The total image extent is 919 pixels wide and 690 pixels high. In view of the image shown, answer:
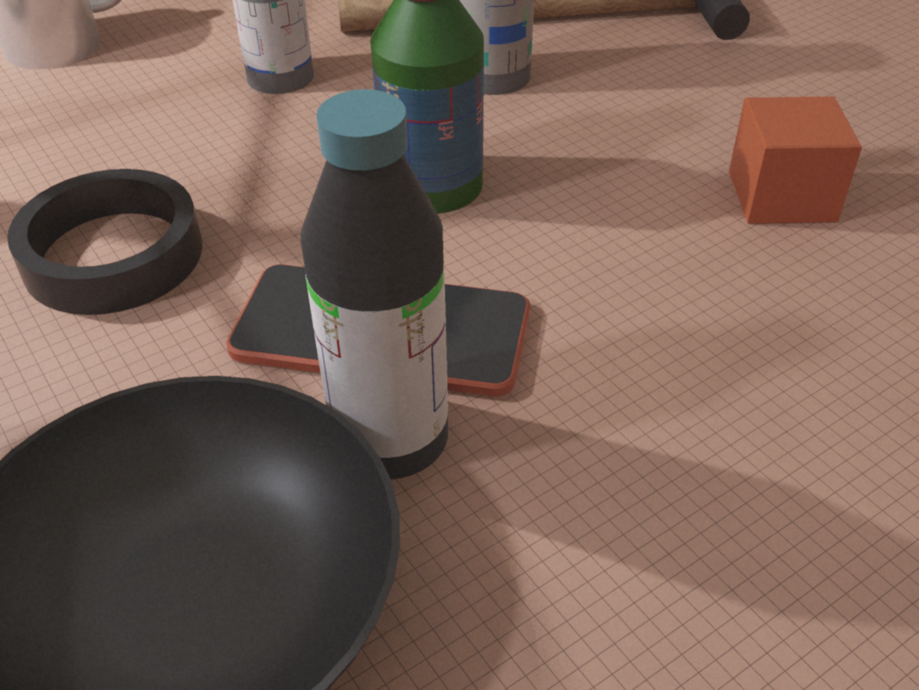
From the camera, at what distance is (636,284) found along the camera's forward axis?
1.702 feet

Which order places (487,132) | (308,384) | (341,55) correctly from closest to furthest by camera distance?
1. (308,384)
2. (487,132)
3. (341,55)

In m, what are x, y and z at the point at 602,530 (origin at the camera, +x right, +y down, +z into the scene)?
(0.059, 0.077, 0.408)

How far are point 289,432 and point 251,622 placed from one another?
79 mm

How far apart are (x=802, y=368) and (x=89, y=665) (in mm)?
337

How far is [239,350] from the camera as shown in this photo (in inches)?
18.69

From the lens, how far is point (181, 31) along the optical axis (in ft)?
2.379

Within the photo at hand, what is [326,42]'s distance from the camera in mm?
711

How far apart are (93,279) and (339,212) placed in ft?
0.670

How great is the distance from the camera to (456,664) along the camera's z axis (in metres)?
0.366

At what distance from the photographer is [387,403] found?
1.294 ft

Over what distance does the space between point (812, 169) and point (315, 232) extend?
303mm

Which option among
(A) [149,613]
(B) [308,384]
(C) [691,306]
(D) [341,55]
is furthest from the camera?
(D) [341,55]

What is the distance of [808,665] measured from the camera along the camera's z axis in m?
0.365

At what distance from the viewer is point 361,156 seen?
327 millimetres

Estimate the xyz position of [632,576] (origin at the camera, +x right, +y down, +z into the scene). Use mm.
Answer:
(68, 92, 392)

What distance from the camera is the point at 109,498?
1.339 feet

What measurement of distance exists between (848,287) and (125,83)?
0.481 m

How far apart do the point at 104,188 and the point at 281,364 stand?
169 mm

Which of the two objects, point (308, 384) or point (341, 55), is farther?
point (341, 55)

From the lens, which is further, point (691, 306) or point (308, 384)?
point (691, 306)

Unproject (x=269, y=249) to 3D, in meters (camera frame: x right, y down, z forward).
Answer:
(-0.104, -0.052, 0.542)
